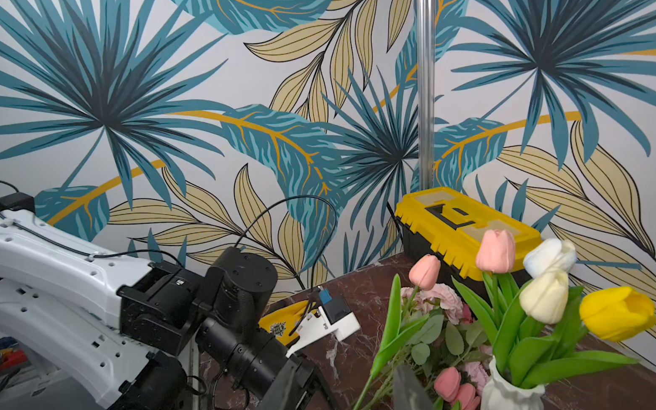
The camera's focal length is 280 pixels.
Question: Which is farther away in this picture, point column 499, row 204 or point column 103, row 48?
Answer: Point column 499, row 204.

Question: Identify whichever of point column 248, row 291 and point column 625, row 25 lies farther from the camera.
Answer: Point column 625, row 25.

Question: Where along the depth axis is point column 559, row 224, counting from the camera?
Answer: 56.8 cm.

